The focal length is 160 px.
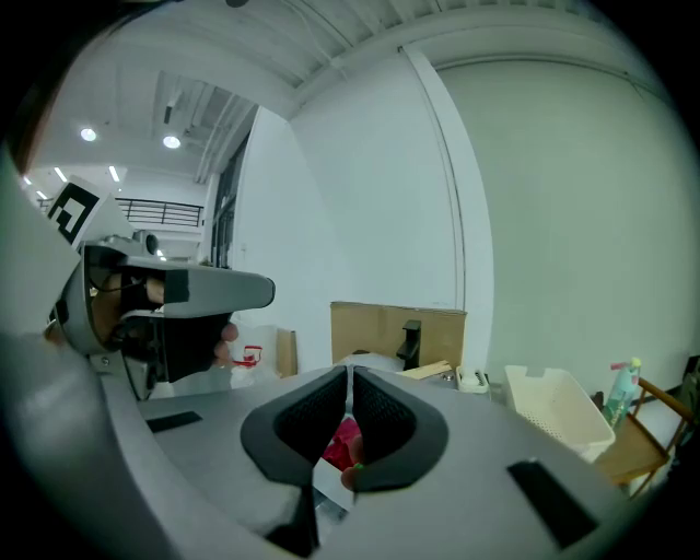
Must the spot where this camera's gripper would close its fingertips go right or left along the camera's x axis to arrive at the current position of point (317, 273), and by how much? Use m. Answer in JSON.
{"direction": "left", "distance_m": 0.190}

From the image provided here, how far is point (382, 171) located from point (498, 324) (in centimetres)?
84.6

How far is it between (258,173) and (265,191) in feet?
1.375

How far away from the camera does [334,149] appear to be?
2.767 ft

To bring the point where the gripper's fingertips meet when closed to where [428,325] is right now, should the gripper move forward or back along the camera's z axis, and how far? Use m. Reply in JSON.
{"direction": "forward", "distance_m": 0.445}

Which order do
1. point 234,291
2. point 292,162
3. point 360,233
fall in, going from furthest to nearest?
point 292,162 > point 360,233 > point 234,291

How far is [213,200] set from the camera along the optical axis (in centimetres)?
369.7

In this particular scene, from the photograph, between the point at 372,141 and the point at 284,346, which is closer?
the point at 372,141

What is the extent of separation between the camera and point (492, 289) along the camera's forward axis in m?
0.436

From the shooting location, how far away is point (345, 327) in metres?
0.783

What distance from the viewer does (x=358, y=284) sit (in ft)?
2.505

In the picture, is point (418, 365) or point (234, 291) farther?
point (418, 365)

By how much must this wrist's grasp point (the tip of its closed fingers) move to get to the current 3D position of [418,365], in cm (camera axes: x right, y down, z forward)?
(23.0, 23.0, 39.5)

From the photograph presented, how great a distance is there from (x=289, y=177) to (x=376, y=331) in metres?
1.256

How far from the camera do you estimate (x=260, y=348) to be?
33.22 inches

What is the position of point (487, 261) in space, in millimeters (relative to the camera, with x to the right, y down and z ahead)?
(436, -67, 444)

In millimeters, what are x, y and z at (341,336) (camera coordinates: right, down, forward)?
(-54, 269, 796)

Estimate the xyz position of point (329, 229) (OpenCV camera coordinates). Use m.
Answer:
(-0.124, -0.290, 0.862)

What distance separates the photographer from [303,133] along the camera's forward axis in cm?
102.8

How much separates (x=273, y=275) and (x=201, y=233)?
446.5 centimetres

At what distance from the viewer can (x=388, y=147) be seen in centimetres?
65.1

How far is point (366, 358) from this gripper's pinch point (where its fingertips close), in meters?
0.577

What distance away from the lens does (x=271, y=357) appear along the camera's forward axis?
1.080m

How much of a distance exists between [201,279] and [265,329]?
119.7 centimetres

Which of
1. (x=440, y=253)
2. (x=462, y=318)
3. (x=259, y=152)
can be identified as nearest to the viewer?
(x=462, y=318)

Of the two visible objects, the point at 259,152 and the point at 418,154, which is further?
the point at 259,152

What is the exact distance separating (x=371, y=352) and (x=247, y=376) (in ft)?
2.129
